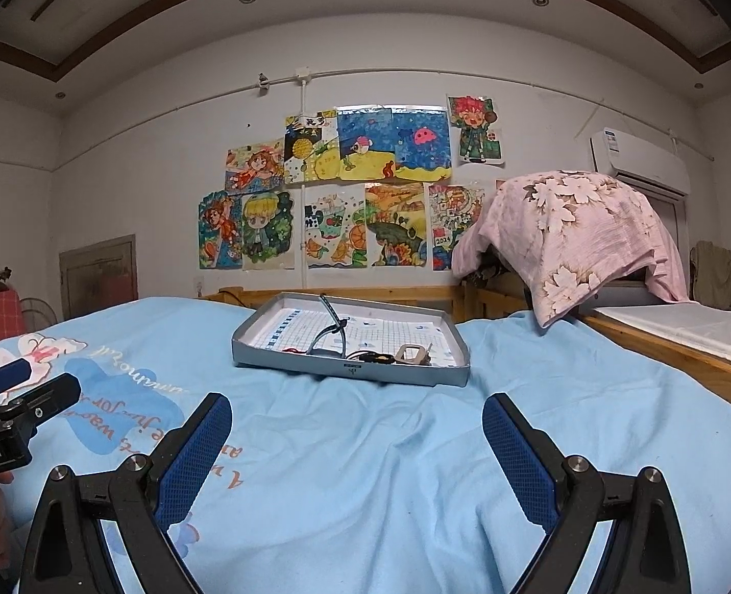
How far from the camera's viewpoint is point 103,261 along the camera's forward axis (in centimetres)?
143.3

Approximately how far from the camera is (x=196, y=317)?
499 mm

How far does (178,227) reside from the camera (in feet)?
4.515

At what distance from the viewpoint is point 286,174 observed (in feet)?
4.327

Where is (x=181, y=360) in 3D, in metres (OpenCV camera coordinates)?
(-0.271, 0.093, 0.403)

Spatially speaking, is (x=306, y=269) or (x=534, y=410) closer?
(x=534, y=410)

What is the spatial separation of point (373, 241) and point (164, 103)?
1.512 meters

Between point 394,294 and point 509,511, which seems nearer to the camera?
point 509,511

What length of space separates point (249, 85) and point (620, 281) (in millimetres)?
1737

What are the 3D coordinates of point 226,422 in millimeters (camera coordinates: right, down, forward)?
(-49, 44, 96)

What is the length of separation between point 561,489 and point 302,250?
53.49 inches

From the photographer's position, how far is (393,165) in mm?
1288

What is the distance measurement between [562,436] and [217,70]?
199.9 cm

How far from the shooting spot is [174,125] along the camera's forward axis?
131.9 centimetres

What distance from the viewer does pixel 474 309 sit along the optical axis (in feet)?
4.024

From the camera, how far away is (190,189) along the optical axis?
1.352 m
